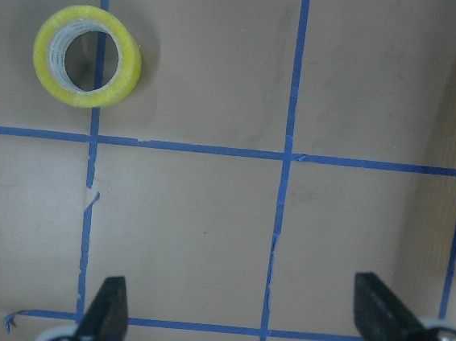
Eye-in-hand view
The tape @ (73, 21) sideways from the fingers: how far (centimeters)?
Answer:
16.5 to the left
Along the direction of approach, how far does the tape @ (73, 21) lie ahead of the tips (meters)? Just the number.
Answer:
0.271
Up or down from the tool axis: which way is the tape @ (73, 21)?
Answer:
up
